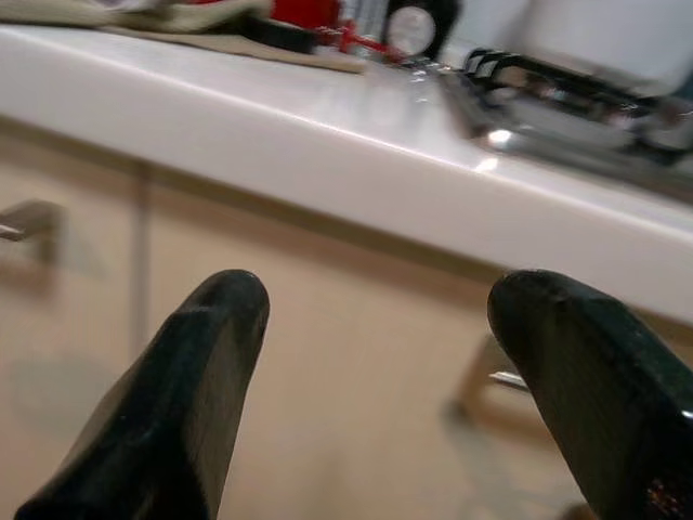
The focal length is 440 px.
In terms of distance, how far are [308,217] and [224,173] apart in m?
0.051

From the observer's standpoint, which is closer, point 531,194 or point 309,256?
point 531,194

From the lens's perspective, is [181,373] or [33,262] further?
[33,262]

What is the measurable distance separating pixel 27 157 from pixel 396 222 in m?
0.219

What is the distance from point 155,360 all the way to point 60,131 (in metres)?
0.229

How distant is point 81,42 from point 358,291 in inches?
8.17

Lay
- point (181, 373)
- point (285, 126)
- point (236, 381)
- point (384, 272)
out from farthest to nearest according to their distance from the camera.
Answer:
point (384, 272) > point (285, 126) > point (236, 381) > point (181, 373)

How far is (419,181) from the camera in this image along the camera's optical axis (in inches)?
8.71

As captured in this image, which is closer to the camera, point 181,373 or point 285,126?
point 181,373

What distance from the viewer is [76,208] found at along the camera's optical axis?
0.879 ft

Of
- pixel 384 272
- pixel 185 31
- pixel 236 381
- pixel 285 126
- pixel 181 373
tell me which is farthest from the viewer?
pixel 185 31

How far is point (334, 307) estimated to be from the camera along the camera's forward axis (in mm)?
277

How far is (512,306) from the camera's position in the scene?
9.6 cm

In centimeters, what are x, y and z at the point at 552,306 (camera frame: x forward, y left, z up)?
(7.9, -3.8, -0.9)

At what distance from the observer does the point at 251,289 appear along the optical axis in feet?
0.304

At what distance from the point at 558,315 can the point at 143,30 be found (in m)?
0.310

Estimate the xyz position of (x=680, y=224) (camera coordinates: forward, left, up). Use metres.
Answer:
(0.228, -0.179, 0.017)

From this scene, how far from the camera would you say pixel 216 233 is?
0.265 meters

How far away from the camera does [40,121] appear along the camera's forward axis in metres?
0.234

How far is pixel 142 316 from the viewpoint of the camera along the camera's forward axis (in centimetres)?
30.3

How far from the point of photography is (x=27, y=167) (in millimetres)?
257

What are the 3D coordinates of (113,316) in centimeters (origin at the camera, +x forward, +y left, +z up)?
(30.6, 16.3, -4.3)

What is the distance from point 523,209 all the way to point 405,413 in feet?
0.551
